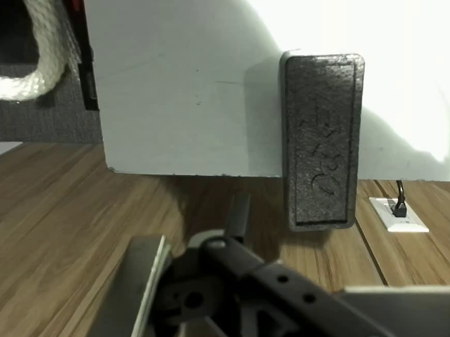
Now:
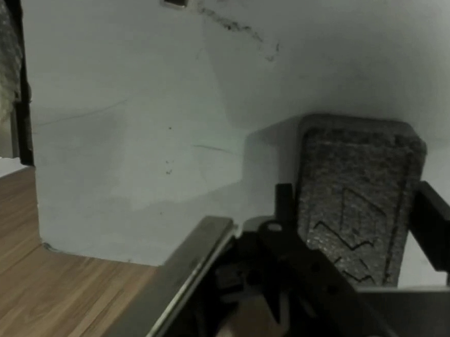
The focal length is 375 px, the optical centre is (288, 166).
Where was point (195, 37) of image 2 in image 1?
[211, 4]
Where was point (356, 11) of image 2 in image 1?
out of view
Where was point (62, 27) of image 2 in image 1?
[115, 4]
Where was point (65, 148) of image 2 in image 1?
[121, 93]
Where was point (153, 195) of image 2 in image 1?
[188, 121]
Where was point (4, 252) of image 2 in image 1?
[17, 223]
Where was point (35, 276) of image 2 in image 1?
[52, 239]
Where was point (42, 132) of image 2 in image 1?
[103, 82]
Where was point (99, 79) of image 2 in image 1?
[144, 39]
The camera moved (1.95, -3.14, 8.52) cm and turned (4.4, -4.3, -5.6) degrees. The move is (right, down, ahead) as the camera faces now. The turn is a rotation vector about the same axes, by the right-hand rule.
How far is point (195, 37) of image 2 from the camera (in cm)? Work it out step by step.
In image 1: (211, 4)
Lens distortion: small
Corrected for the turn = (211, 4) rotated by (-4.4, 4.3, 5.6) degrees = (256, 34)
Shift in x = 256 - 195 = 61 px
Pixels from centre = 256 - 288 = -32 px
Depth = (focal length * move right - pixels from centre * move ahead) / shift = (375 * 1.95 - (-32) * 8.52) / 61 = (731.25 - (-272.64)) / 61 = 1003.89 / 61 = 16.5 cm
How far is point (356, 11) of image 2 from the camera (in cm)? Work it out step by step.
In image 1: out of view, so can't triangulate
Estimated depth ~ 15.8 cm
